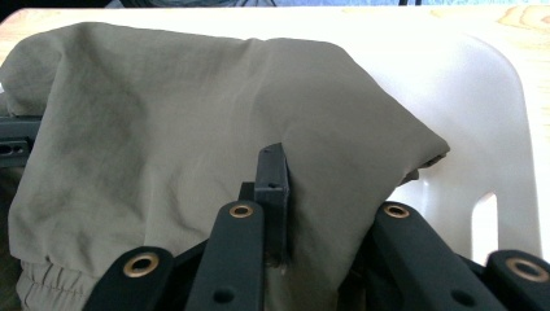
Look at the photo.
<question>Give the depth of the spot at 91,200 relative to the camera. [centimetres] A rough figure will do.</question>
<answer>15</answer>
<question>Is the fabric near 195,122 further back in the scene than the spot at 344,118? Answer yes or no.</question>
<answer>Yes</answer>
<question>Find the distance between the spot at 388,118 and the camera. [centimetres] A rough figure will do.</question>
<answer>9</answer>
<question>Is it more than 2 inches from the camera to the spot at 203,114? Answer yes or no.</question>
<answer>Yes</answer>
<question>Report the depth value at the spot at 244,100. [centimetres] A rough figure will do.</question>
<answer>12</answer>
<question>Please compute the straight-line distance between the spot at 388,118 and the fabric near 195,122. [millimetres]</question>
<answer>94</answer>
